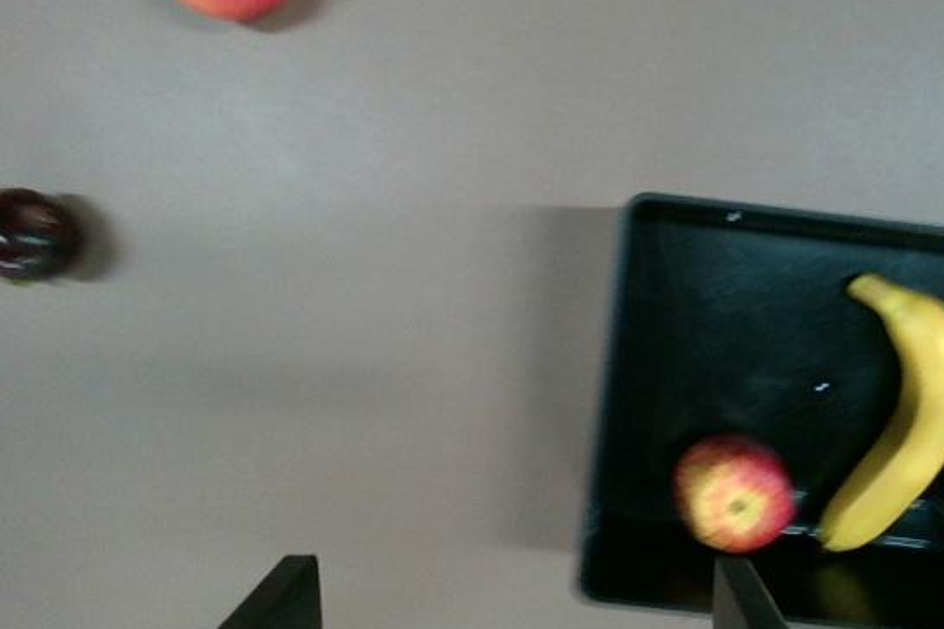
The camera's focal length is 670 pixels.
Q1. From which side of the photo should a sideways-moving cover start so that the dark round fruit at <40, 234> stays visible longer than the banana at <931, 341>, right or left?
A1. right

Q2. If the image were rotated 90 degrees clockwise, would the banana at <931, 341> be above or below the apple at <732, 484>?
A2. below

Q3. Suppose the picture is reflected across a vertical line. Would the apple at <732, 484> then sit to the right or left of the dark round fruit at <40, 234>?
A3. left

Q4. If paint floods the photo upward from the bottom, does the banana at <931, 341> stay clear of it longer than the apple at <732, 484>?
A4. yes

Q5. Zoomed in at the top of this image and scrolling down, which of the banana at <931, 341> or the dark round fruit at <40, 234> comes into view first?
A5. the dark round fruit

